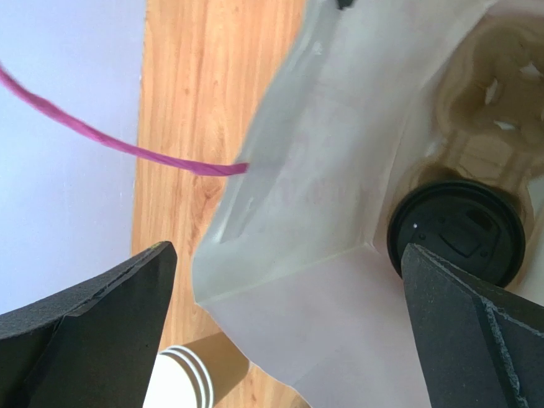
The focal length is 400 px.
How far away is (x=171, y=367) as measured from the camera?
43.2cm

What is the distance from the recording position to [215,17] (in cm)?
50.7

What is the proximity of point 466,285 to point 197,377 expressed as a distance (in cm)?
38.8

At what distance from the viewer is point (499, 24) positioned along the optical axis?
308 mm

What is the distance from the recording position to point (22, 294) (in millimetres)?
527

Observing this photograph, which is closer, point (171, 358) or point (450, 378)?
point (450, 378)

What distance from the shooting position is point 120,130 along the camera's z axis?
1.934 feet

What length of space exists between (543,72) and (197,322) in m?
0.497

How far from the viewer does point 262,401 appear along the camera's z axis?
20.34 inches

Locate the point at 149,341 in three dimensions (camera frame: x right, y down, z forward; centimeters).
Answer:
(-3.7, 4.2, 12.5)

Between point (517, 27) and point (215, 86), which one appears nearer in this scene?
point (517, 27)

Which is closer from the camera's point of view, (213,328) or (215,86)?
(215,86)

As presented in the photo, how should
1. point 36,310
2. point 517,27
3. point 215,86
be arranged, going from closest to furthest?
point 36,310
point 517,27
point 215,86

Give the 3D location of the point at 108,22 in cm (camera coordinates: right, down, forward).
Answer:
(-21.5, -24.0, 53.9)

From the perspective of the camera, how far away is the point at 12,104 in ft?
1.537

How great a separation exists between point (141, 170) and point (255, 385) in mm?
347

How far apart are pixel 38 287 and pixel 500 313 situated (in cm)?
58.7

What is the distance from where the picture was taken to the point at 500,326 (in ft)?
0.258

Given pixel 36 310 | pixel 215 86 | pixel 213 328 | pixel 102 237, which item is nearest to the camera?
pixel 36 310

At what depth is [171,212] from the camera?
585mm

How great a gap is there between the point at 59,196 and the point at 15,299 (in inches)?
5.49

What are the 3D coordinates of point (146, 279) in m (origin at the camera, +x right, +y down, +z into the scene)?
(-0.037, 0.023, 0.122)

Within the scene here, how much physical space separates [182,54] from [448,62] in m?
0.356
